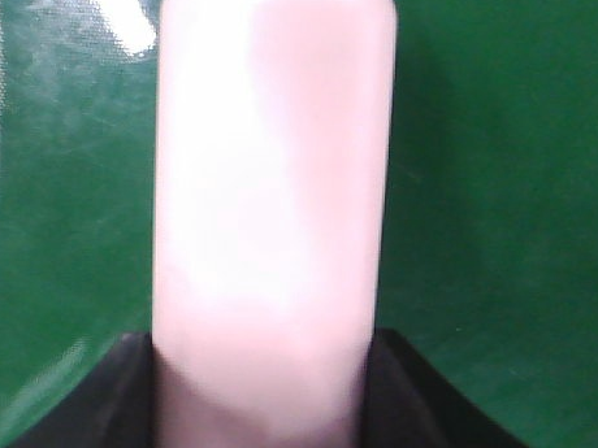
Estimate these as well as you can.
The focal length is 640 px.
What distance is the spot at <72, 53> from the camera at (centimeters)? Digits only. 19.8
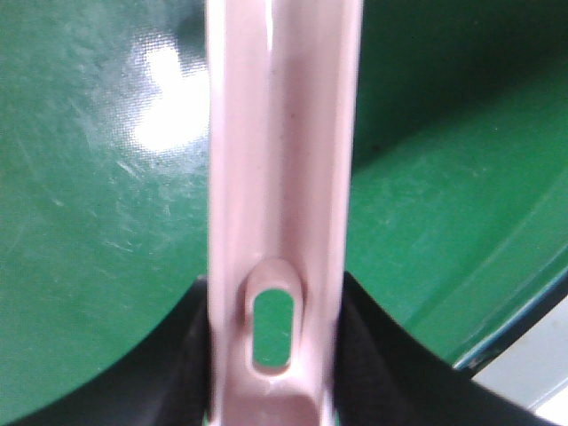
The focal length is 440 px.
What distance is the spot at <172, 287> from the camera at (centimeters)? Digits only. 21.9
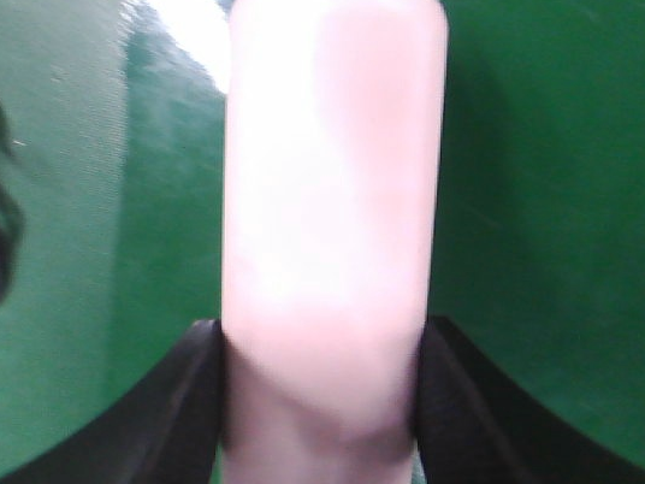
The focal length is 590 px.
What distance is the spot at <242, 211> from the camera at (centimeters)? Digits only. 11.1
